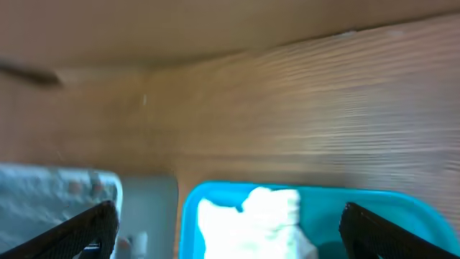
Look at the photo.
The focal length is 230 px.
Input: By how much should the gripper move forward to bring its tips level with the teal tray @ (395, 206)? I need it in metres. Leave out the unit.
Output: 0.116
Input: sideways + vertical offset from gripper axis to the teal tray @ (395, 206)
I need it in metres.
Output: 0.175 to the right, 0.103 down
